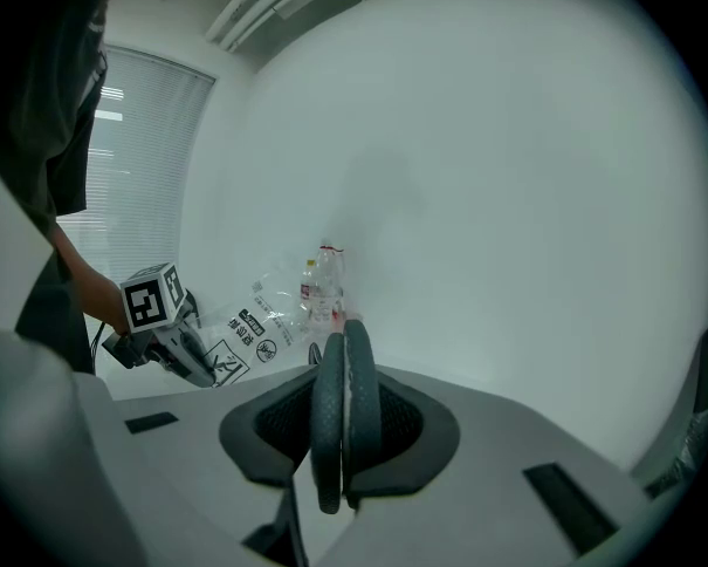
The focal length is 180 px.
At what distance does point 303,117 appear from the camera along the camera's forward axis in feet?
1.780

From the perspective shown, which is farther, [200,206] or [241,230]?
[200,206]

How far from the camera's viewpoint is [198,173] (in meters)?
0.817

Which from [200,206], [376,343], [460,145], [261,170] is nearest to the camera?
[460,145]

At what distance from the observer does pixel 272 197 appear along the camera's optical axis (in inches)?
25.63

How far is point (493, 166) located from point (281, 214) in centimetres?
69.1

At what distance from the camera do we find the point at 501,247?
1.083ft

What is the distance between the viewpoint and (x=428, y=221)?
401 millimetres

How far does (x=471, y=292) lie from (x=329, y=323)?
0.378 meters

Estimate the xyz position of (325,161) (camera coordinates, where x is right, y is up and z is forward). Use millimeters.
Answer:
(-90, 410, 515)

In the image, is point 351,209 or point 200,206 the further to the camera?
point 200,206

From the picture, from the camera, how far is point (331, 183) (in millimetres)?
515

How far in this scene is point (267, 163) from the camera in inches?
25.66

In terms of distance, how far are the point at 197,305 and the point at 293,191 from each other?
1.116 meters

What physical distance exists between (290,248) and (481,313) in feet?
2.046

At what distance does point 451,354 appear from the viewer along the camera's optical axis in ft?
1.341

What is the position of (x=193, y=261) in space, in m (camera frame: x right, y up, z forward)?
(-1.077, 0.138, 0.930)

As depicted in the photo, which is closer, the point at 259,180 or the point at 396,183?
the point at 396,183

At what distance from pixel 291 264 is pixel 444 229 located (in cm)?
50.8

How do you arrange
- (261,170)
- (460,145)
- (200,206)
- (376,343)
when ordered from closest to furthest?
(460,145), (376,343), (261,170), (200,206)

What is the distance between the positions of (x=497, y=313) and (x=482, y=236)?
179mm

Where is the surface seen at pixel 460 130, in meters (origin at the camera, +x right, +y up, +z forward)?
(0.274, 0.378, 0.322)

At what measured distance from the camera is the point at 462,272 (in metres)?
0.379
